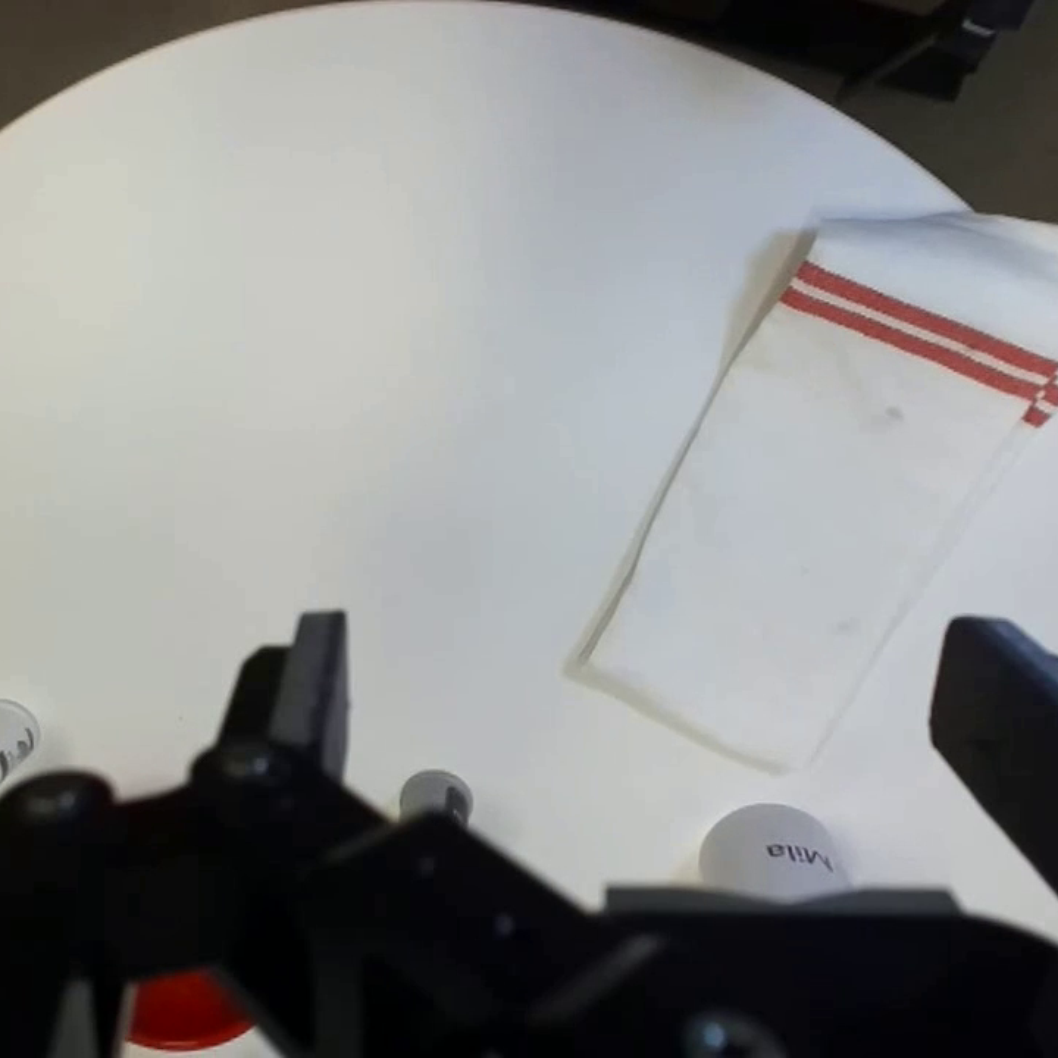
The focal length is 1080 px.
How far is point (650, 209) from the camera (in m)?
0.58
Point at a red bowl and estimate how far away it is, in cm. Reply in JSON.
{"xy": [188, 1019], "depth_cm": 72.1}
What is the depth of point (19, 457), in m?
0.67
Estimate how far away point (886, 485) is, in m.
0.58
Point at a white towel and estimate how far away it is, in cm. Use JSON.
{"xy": [926, 343], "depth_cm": 54.0}
